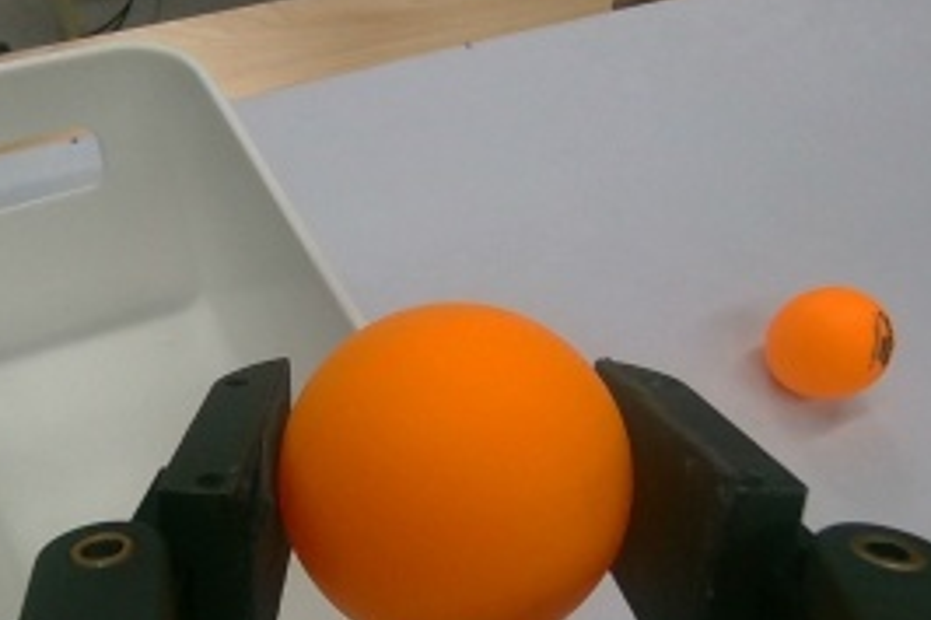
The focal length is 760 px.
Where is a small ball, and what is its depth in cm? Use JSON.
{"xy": [831, 341], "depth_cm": 25.8}
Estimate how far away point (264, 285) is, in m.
0.210
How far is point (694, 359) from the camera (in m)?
0.289
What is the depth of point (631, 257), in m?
0.315
